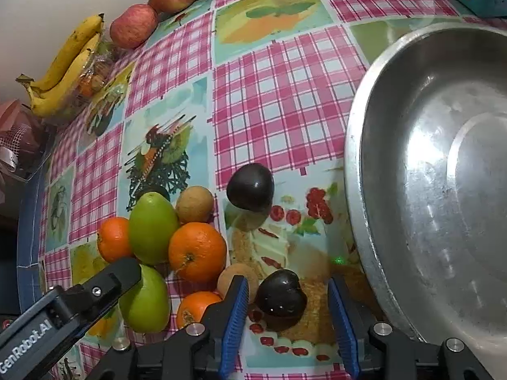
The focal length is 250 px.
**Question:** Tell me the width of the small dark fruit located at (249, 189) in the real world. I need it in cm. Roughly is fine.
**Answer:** 3 cm

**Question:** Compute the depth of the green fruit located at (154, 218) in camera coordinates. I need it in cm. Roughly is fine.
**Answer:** 14 cm

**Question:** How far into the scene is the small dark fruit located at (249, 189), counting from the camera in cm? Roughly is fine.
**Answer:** 14 cm

